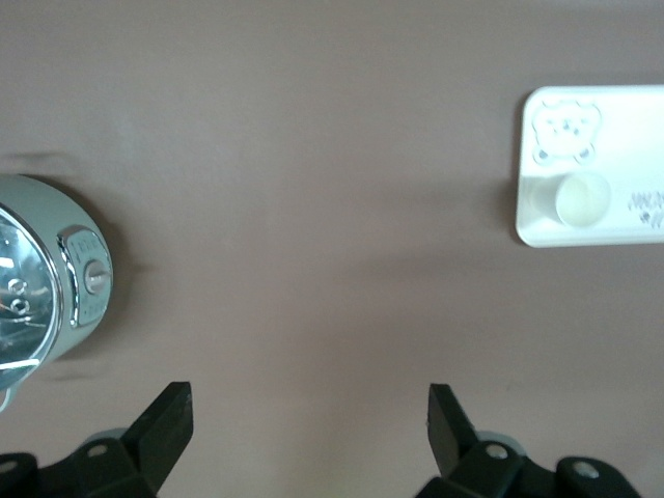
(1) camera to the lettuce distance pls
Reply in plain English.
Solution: No lettuce in view, so I can't say.
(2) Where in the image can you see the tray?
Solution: column 633, row 125
